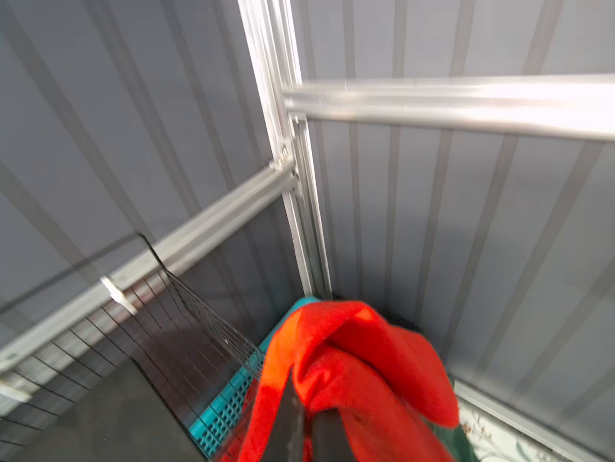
The spot at (390, 273) is at a depth of 0.453 metres.
Going straight from the spot at (473, 342) to the spot at (378, 32) covers 0.442 metres.
The spot at (559, 82) is at a depth of 0.208 metres.
Seen from the camera, of the spot at (10, 99) and the spot at (37, 342) the further one is the spot at (37, 342).
The camera's distance to the spot at (503, 434) comes out to 0.414 metres.
